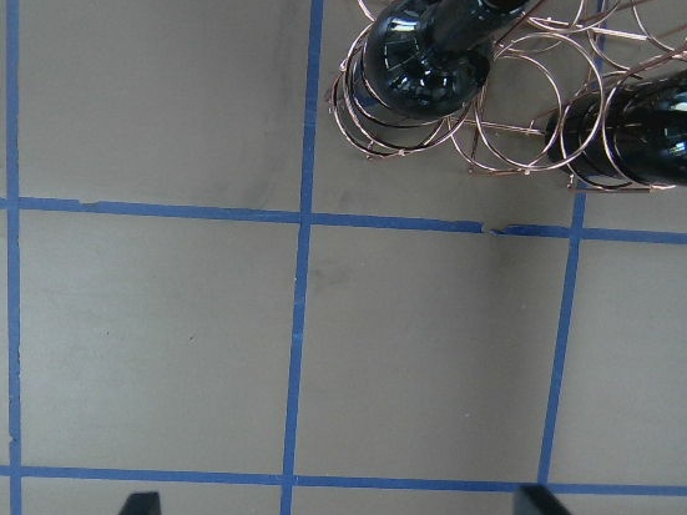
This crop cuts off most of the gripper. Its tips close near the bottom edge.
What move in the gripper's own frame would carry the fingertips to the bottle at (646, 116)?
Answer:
right 0.204 m, then up 0.145 m, then forward 0.203 m
